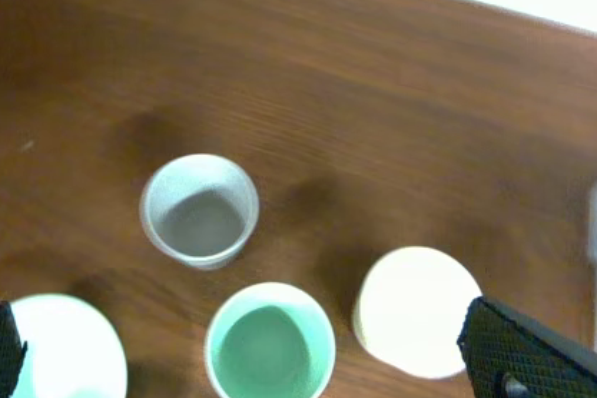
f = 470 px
gripper-frame in-plane fingertip move to the mint green cup at pixel <268, 347> - 1.8 cm to the right and 21.3 cm down
required lateral move for the white cup at pixel <418, 292> - right
range to the white cup at pixel <418, 292> - 29.4 cm
the mint green cup at pixel <268, 347> along-axis offset from the fingertips - 18.6 cm
